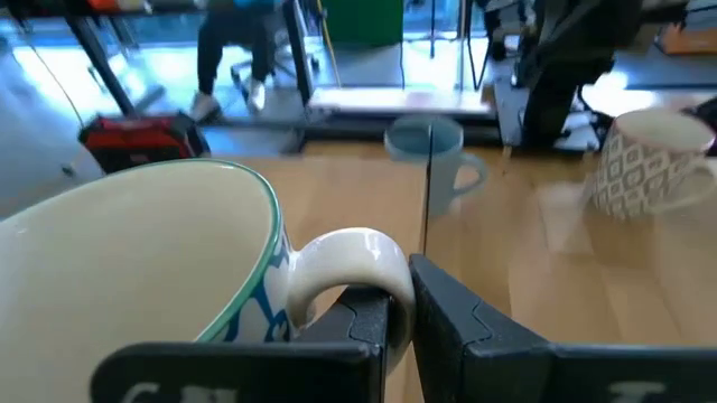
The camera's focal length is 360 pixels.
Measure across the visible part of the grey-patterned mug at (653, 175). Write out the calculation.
Actual span: about 11.4 cm
Opposite edges: (648, 109), (656, 213)
Apparent span = sqrt((656 - 648)^2 + (213 - 109)^2) = 104 px
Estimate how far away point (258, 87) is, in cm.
257.6
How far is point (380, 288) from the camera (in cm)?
8.1
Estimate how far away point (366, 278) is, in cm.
8.4
